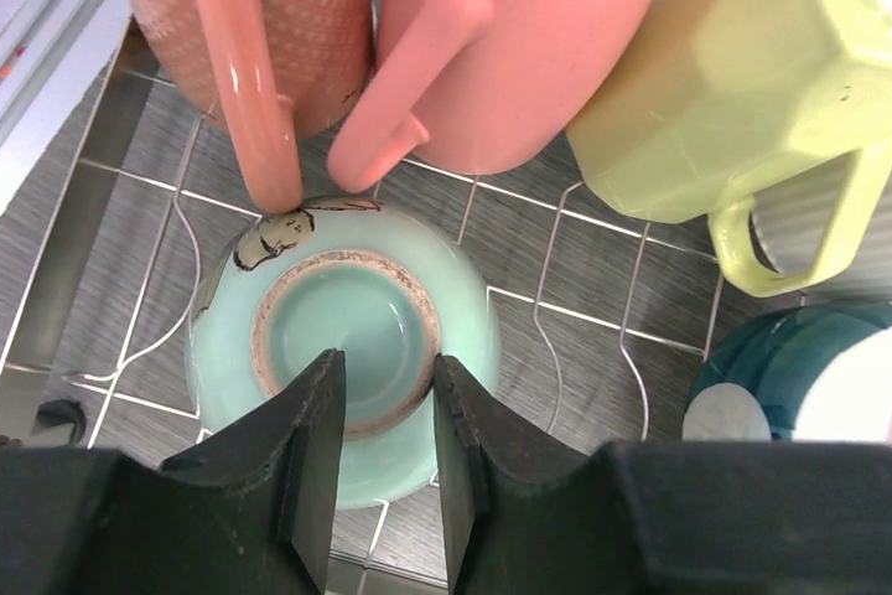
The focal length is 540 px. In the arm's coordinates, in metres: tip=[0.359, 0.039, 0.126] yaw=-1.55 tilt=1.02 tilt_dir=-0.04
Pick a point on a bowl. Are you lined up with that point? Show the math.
Bowl: at (341, 275)
Where the gripper would land if it went straight down: (387, 365)
Gap right in the image ≈ -0.013 m
Gap up in the image ≈ 0.025 m
Image right, in the arm's axes = (cos(yaw), sin(yaw)) = (cos(-1.55), sin(-1.55)) = (0.021, -1.000)
Image up, in the arm's axes = (-sin(yaw), cos(yaw)) = (1.000, 0.021)
Move = gap right × image right + gap up × image up = -0.013 × (0.021, -1.000) + 0.025 × (1.000, 0.021) = (0.025, 0.014) m
New position = tip + move = (0.359, 0.039) + (0.025, 0.014) = (0.384, 0.053) m
Length of the move = √(0.025² + 0.014²) = 0.029 m
Lined up (within 0.02 m)? 0.029 ≥ 0.02, so no
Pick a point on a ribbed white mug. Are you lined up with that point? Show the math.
Ribbed white mug: at (793, 207)
Where the gripper would land if it went straight down: (387, 365)
Gap right in the image ≈ 0.149 m
Gap up in the image ≈ 0.056 m
Image right, in the arm's axes = (cos(yaw), sin(yaw)) = (cos(-1.55), sin(-1.55)) = (0.021, -1.000)
Image up, in the arm's axes = (-sin(yaw), cos(yaw)) = (1.000, 0.021)
Move = gap right × image right + gap up × image up = 0.149 × (0.021, -1.000) + 0.056 × (1.000, 0.021) = (0.059, -0.148) m
New position = tip + move = (0.359, 0.039) + (0.059, -0.148) = (0.418, -0.109) m
Length of the move = √(0.059² + (-0.148)²) = 0.159 m
Lined up (within 0.02 m)? 0.159 ≥ 0.02, so no
